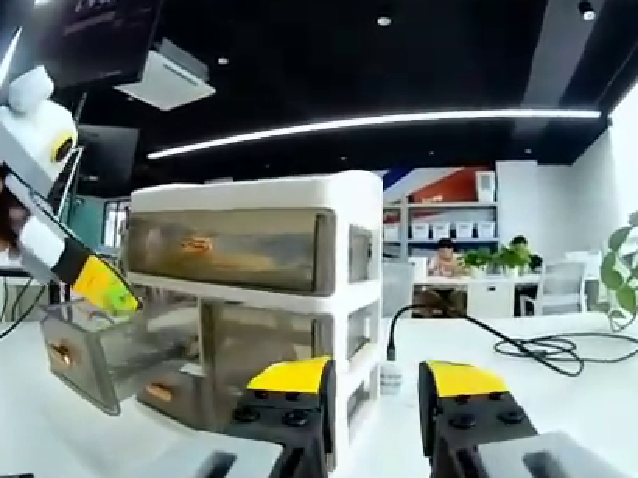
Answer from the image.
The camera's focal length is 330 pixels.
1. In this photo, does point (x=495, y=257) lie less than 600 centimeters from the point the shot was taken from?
yes
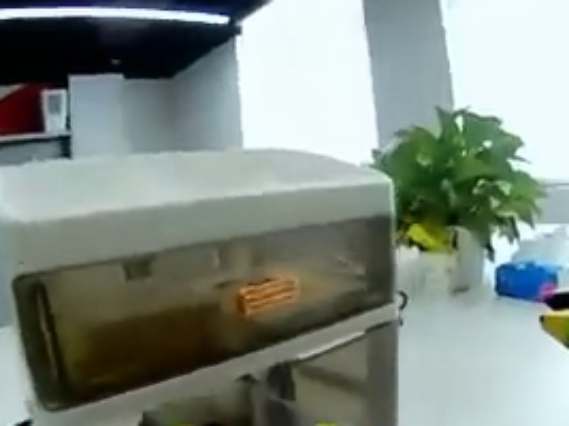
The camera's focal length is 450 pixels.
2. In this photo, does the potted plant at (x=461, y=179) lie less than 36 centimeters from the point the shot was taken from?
no
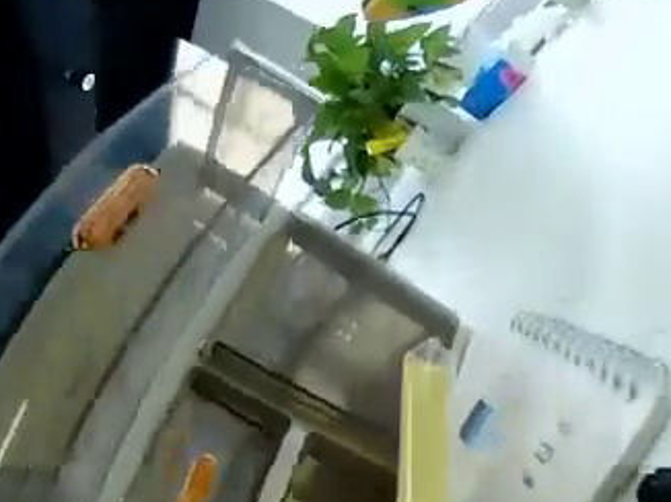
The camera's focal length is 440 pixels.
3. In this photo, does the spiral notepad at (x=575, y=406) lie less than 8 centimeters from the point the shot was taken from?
no
